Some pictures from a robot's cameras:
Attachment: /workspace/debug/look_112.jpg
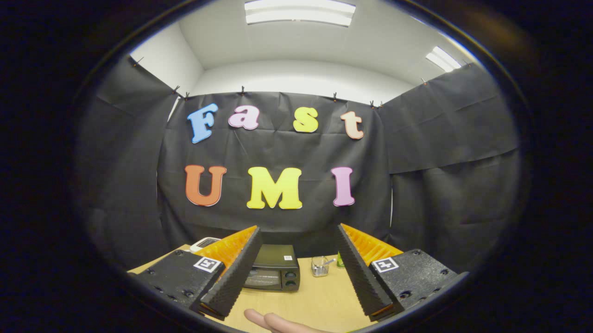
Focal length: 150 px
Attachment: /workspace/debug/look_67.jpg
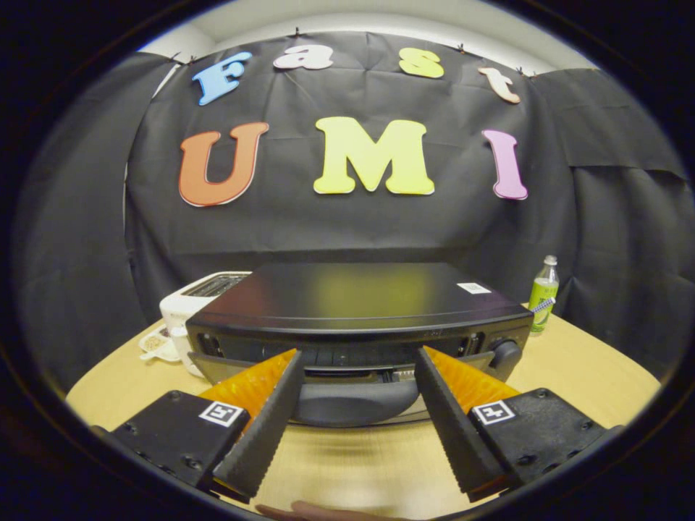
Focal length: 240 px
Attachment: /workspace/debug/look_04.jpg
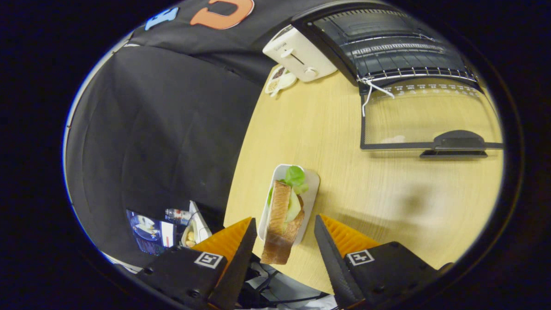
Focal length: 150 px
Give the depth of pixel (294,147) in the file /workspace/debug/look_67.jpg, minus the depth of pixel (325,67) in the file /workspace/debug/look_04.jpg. 34.0 cm
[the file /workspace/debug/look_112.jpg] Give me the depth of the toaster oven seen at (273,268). 40.4 cm
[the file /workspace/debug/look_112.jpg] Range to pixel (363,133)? 119.2 cm
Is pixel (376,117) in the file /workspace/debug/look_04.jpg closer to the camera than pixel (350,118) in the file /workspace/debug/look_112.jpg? yes
